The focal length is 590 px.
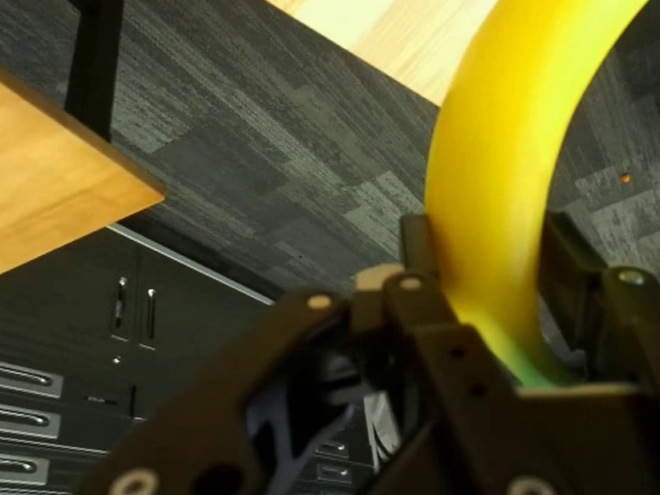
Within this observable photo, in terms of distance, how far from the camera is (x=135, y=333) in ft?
5.329

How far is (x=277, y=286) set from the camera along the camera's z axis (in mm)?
2399

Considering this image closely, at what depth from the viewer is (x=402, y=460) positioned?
8.0 centimetres

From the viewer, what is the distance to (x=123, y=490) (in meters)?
0.079

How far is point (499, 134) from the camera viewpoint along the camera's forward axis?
0.127 meters

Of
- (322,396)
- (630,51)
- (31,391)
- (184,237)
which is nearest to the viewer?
(322,396)

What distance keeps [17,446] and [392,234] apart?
133.7 centimetres

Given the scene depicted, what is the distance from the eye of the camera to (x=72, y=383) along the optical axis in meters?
1.399

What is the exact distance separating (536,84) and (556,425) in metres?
0.073

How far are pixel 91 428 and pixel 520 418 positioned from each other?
146.0 centimetres

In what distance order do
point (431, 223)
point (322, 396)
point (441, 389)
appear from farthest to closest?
1. point (431, 223)
2. point (322, 396)
3. point (441, 389)

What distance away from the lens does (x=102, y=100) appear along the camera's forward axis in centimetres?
78.3

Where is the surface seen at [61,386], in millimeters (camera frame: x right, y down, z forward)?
(-579, 302, 1373)

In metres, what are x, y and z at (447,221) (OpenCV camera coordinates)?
(0.028, -0.006, 0.140)

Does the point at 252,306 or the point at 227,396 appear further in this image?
the point at 252,306

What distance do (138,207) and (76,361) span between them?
2.720 ft

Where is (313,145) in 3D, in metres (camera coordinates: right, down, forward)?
(-0.046, -0.296, 1.723)

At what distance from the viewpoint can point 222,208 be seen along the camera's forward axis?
194.3cm

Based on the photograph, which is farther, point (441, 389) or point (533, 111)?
point (533, 111)

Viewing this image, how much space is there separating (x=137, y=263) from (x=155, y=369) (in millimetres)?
328

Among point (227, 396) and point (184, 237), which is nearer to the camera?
point (227, 396)

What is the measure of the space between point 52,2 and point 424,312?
142.0 cm

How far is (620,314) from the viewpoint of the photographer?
0.343ft
